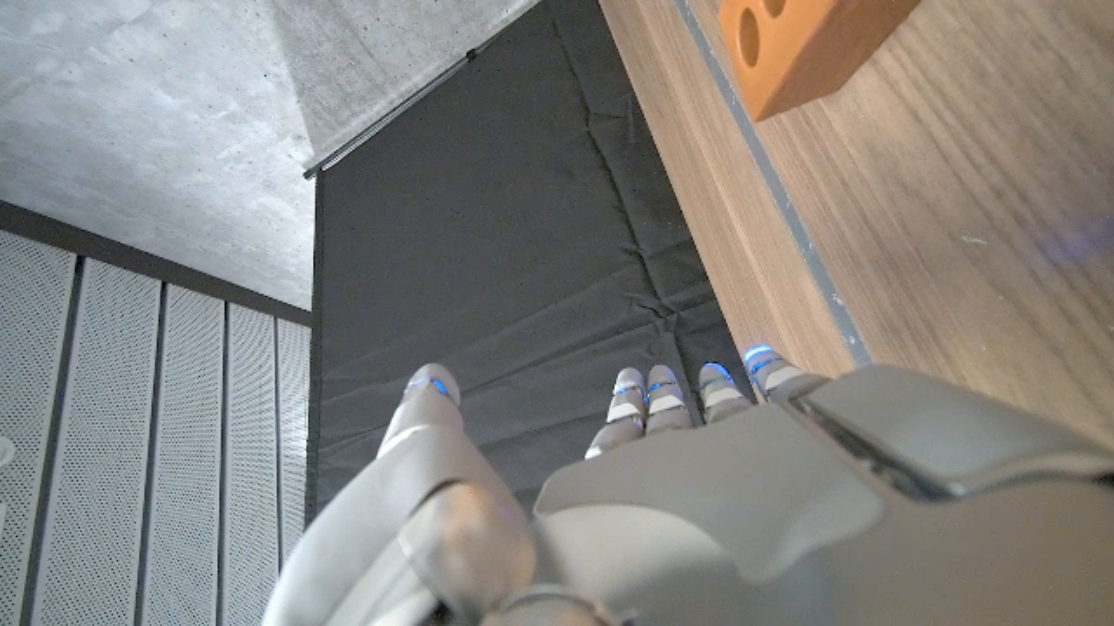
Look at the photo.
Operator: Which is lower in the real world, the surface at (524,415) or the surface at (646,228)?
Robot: the surface at (646,228)
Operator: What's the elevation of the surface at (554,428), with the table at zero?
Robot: around 275 mm
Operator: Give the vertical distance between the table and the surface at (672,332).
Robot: around 53 mm
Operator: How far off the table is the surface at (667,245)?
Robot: around 16 mm
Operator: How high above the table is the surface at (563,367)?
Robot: around 237 mm
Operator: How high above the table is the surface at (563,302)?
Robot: around 209 mm
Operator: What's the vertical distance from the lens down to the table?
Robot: around 121 mm
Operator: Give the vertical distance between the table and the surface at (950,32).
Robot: around 0 mm
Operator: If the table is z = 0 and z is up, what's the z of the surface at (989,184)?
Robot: around 0 mm
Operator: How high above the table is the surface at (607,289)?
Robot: around 129 mm
